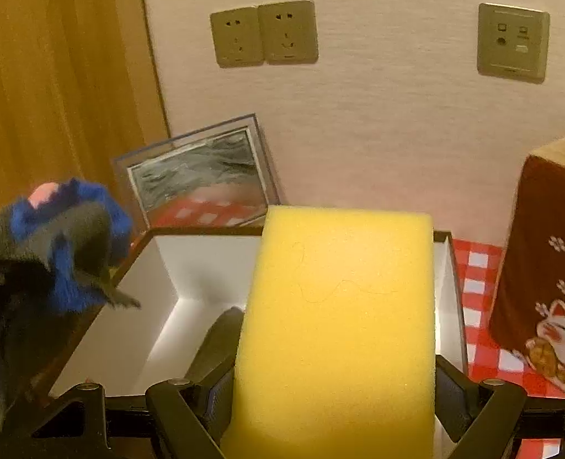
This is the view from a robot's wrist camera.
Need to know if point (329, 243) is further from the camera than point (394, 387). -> yes
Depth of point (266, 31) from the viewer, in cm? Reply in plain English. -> The camera is 54.0 centimetres from point (266, 31).
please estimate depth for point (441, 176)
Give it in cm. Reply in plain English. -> Looks like 53.3 centimetres.
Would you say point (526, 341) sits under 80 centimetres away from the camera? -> yes
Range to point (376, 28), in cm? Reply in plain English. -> I'd estimate 47.2 centimetres.
